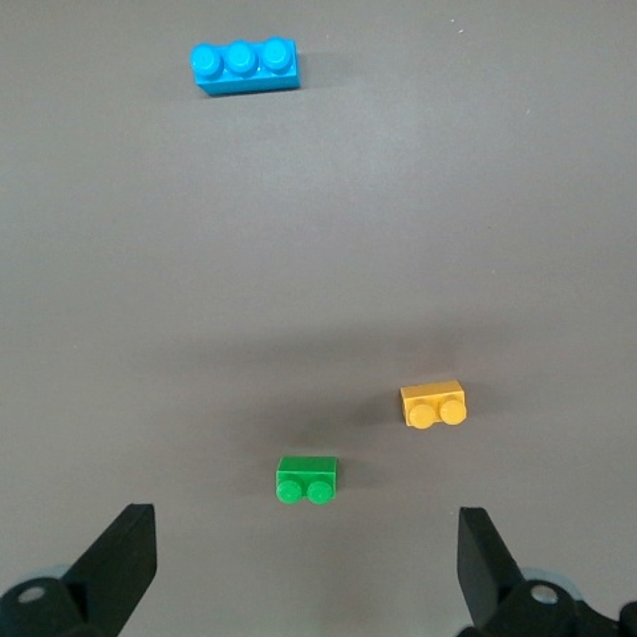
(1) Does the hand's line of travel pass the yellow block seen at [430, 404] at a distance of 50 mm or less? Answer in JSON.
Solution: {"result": false}
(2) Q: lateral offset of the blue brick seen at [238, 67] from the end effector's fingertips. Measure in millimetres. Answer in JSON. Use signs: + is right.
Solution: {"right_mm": -82}
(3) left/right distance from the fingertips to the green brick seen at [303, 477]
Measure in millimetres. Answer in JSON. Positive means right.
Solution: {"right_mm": -31}
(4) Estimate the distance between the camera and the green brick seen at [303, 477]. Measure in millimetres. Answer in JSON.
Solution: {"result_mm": 545}
